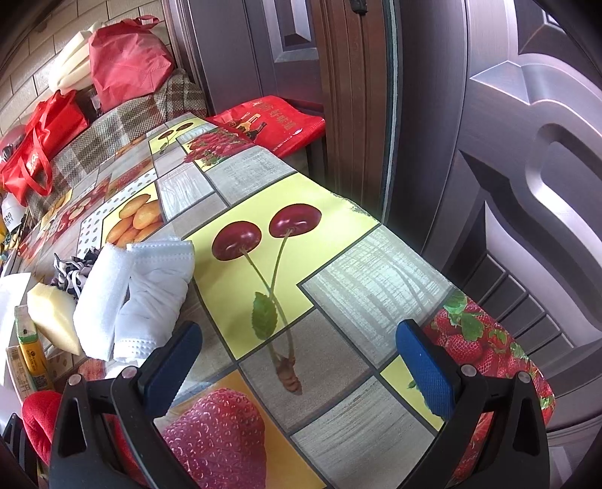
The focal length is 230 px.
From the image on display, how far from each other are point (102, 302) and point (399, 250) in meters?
0.17

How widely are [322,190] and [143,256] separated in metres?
0.14

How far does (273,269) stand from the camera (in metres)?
0.15

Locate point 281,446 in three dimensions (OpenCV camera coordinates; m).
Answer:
(-0.008, 0.093, 0.084)

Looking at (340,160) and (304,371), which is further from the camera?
(340,160)

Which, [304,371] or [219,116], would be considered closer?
[304,371]

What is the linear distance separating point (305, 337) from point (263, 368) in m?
0.03

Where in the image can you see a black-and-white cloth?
(71, 274)

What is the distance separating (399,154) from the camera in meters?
0.28

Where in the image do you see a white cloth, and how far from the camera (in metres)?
[158,289], 0.118 metres

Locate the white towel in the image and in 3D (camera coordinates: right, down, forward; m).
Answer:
(101, 296), at (-0.095, 0.020, 0.080)

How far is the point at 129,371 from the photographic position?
0.06 m

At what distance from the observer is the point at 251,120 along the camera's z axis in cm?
57.3

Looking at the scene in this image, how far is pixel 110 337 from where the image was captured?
8.4 cm

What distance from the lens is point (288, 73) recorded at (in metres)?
0.49

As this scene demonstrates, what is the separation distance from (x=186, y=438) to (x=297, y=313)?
3.95 inches

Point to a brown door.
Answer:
[507,150]

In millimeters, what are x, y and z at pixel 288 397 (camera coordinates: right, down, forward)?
(-5, 71, 99)

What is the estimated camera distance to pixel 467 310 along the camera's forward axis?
104 millimetres

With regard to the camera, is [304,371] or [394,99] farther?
[394,99]

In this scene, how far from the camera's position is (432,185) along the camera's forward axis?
346 mm
